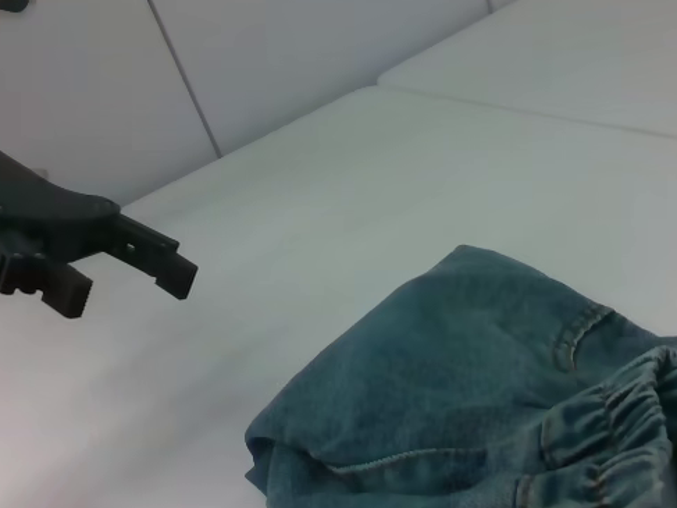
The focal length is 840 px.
(1) Is the camera closer to point x=389, y=98 than to point x=345, y=447? Answer yes or no.
Solution: No.
(2) Is the camera closer to point x=581, y=163 than to point x=159, y=131? Answer yes or no.
Solution: Yes.
(3) Is the camera closer to point x=491, y=316 than to point x=642, y=120? Answer yes or no.
Solution: Yes.
